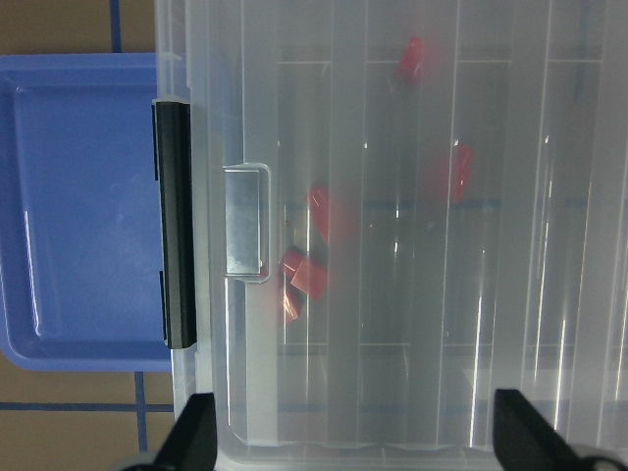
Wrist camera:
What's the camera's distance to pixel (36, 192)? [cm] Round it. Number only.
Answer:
49
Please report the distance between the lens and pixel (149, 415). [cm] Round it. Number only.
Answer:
53
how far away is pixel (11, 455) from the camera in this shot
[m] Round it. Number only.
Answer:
0.54
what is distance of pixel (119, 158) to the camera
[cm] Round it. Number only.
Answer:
48
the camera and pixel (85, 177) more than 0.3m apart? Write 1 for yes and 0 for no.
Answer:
1
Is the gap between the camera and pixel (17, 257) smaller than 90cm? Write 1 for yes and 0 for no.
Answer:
1
